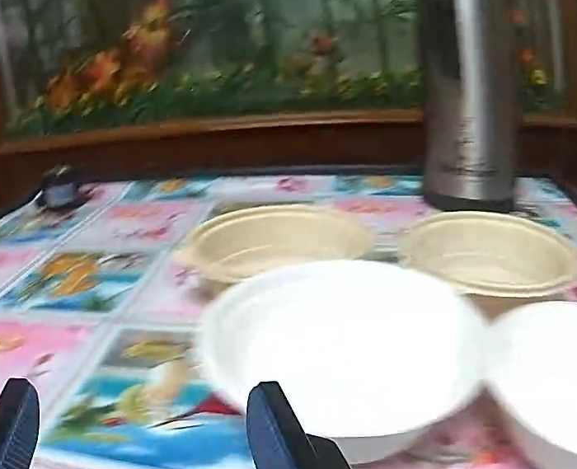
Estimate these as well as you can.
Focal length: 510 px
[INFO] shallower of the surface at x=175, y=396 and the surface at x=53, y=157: the surface at x=175, y=396
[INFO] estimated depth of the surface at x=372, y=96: 135 centimeters
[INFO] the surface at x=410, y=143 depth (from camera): 132 centimeters
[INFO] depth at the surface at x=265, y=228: 44 centimeters
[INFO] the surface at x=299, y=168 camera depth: 74 centimeters
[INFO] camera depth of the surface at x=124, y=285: 42 centimeters
